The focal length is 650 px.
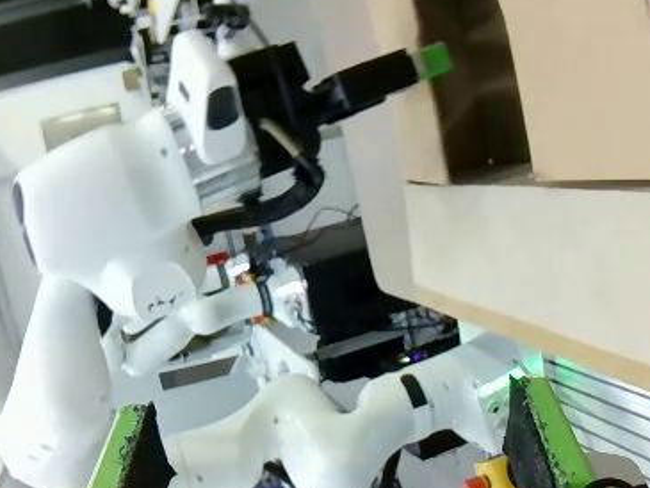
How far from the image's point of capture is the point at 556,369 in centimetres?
87.6

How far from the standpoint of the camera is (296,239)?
2475 millimetres

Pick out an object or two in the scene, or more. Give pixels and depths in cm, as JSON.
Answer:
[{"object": "box", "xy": [592, 15], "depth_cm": 34.5}]

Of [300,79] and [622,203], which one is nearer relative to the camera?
[622,203]

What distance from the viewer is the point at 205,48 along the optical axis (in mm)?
418

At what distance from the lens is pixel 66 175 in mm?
423

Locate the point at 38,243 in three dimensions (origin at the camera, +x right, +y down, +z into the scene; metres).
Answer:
(-0.198, -0.001, 0.422)

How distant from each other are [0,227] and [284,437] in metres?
4.80

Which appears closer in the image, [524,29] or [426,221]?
[524,29]

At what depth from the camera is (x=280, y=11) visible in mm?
3479

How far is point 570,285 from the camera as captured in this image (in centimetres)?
42.7

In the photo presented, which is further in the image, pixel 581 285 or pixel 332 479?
pixel 332 479

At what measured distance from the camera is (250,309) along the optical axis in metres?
2.05

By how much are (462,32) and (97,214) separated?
16.62 inches

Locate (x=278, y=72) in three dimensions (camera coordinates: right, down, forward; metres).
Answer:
(-0.033, -0.125, 0.460)

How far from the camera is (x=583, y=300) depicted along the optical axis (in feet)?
1.36

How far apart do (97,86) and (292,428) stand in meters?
4.98

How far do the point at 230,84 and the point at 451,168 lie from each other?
12.08 inches
